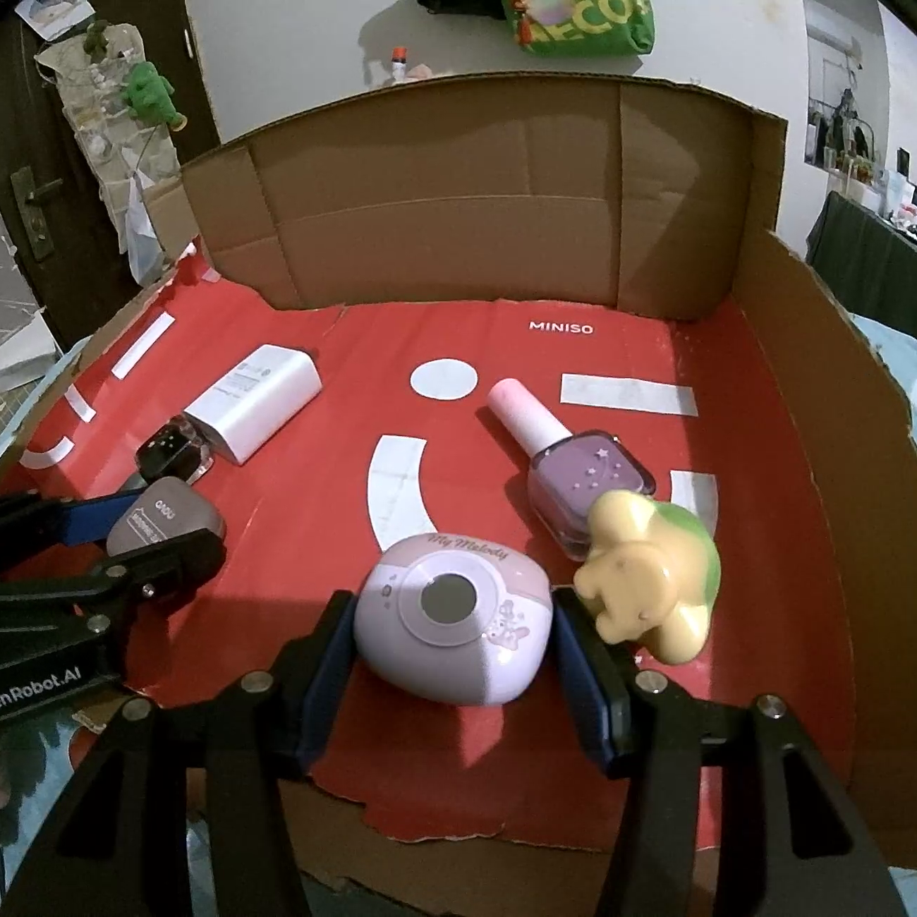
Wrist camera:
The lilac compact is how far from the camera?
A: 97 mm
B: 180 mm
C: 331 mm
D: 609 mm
A: 97 mm
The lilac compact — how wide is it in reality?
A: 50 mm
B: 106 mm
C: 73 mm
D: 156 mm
A: 50 mm
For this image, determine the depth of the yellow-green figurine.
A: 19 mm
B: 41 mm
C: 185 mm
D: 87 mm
D: 87 mm
